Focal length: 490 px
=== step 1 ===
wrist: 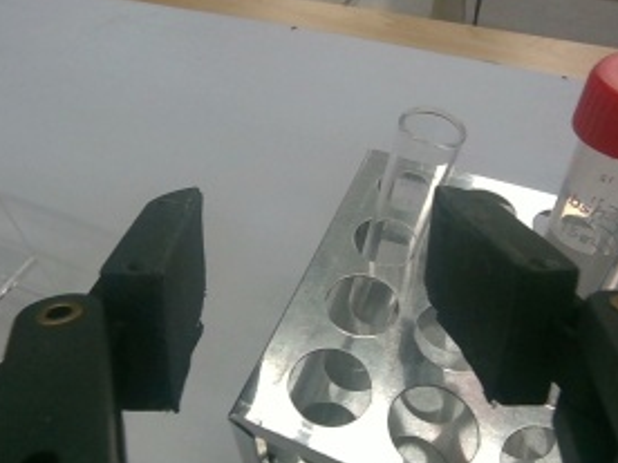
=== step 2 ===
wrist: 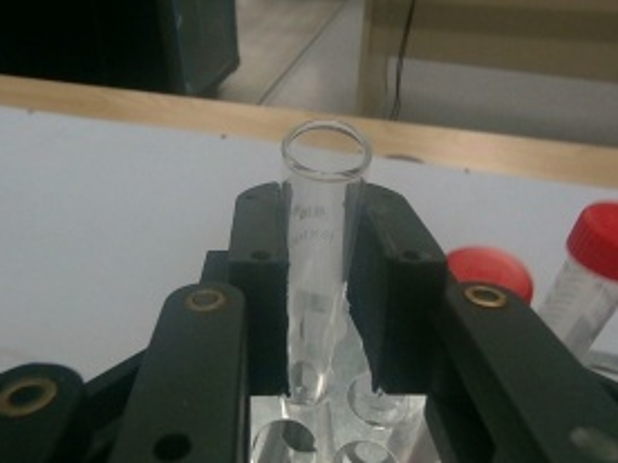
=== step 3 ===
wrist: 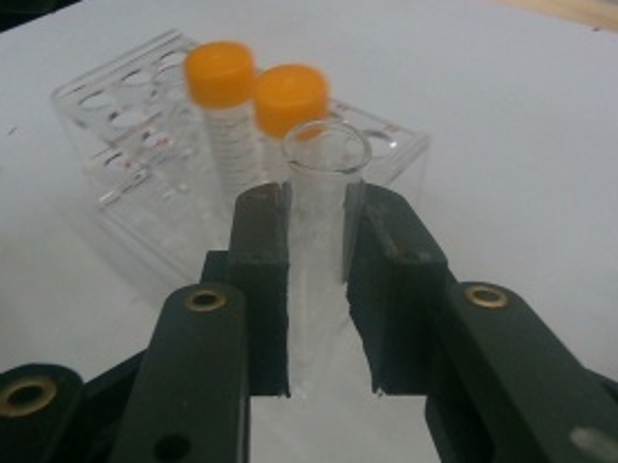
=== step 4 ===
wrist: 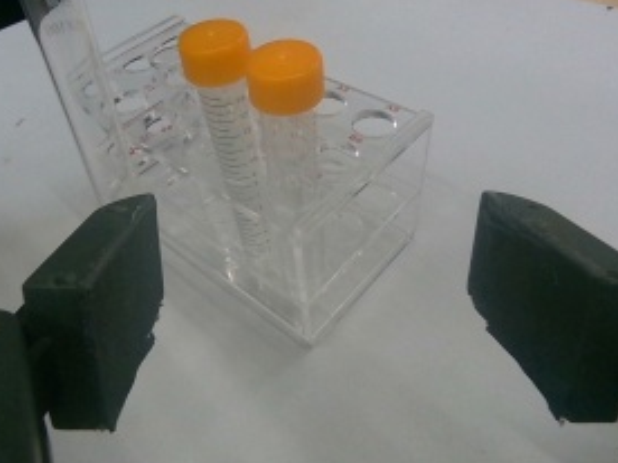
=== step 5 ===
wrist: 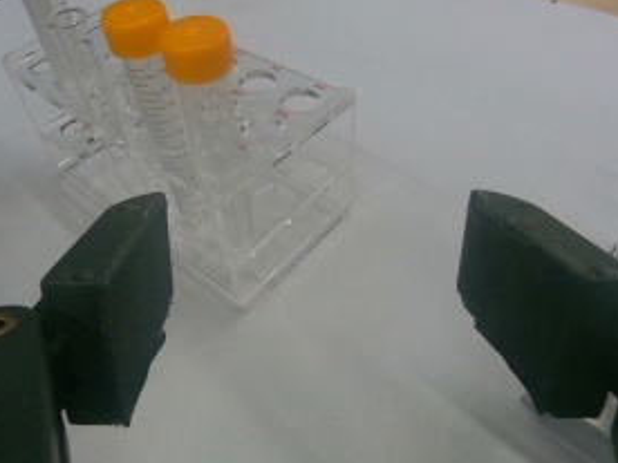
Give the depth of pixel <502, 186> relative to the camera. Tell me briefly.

The camera depth at pixel <502, 186> is 0.265 m.

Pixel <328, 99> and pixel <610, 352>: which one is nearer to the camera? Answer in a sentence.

Of pixel <610, 352> and pixel <328, 99>, the one nearer the lens is pixel <610, 352>.

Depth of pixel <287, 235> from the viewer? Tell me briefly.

From the lens, pixel <287, 235> is about 0.235 m away.

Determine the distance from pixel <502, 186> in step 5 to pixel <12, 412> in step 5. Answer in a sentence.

From pixel <502, 186> in step 5 to pixel <12, 412> in step 5 it is 0.257 m.

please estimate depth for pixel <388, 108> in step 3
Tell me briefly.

Pixel <388, 108> in step 3 sits 0.329 m from the camera.

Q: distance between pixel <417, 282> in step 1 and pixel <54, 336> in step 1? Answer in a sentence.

From pixel <417, 282> in step 1 to pixel <54, 336> in step 1 it is 0.090 m.

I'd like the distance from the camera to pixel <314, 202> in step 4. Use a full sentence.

The distance between the camera and pixel <314, 202> in step 4 comes out to 0.162 m.

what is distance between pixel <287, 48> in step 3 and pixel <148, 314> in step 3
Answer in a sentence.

The estimated distance from pixel <148, 314> in step 3 to pixel <287, 48> in step 3 is 0.253 m.

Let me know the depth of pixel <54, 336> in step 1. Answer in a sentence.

From the lens, pixel <54, 336> in step 1 is about 0.064 m away.

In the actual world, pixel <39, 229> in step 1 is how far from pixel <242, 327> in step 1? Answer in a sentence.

The distance from pixel <39, 229> in step 1 to pixel <242, 327> in step 1 is 0.122 m.

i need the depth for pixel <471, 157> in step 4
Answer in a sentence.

Along the camera's viewing axis, pixel <471, 157> in step 4 is 0.280 m out.

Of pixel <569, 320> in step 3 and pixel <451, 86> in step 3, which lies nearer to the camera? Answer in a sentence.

Out of pixel <569, 320> in step 3 and pixel <451, 86> in step 3, closest to the camera is pixel <569, 320> in step 3.

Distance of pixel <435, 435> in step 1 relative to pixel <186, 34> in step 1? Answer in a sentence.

The direct distance between pixel <186, 34> in step 1 and pixel <435, 435> in step 1 works out to 0.364 m.

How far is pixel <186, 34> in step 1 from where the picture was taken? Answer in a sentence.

Along the camera's viewing axis, pixel <186, 34> in step 1 is 0.382 m out.

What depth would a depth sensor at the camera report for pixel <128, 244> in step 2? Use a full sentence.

The distance between the camera and pixel <128, 244> in step 2 comes out to 0.312 m.

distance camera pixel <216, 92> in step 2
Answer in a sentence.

The z-distance from the camera to pixel <216, 92> in step 2 is 2.078 m.

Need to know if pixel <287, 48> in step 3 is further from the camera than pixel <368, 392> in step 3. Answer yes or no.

Yes.

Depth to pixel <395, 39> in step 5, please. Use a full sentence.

The distance between the camera and pixel <395, 39> in step 5 comes out to 0.367 m.

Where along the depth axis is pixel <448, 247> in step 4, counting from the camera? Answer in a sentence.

Pixel <448, 247> in step 4 lies at roughly 0.238 m from the camera.

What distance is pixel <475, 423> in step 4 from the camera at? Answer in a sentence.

Along the camera's viewing axis, pixel <475, 423> in step 4 is 0.184 m out.

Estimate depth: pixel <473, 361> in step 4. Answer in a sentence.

The distance from the camera to pixel <473, 361> in step 4 is 0.200 m.

